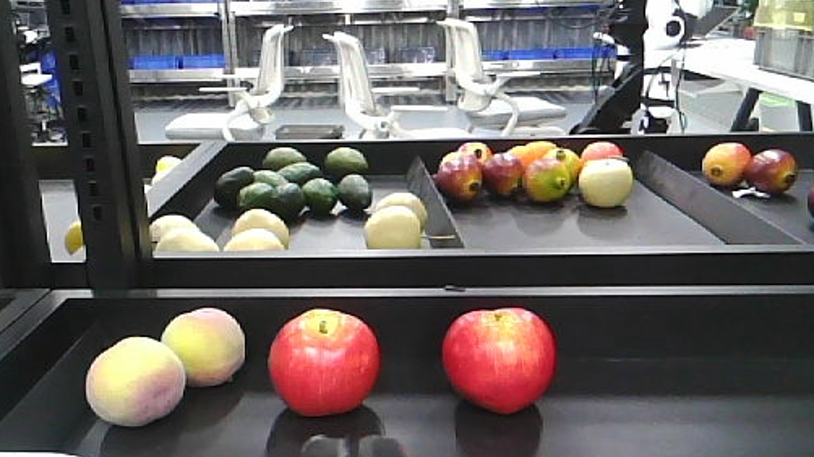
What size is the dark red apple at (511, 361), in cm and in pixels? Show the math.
Real span ~ 9.6 cm
Endpoints: (443, 361), (555, 361)
Span in the image = 555 - 443 = 112 px
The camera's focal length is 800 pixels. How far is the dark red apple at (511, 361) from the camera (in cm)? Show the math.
Depth = focal length * real span / span in the image = 800 * 9.6 / 112 = 68.6 cm
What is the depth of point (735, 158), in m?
1.365
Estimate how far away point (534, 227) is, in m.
1.218
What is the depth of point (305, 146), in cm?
154.8
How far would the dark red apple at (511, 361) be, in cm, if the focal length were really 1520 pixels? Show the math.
Depth = focal length * real span / span in the image = 1520 * 9.6 / 112 = 130.3 cm
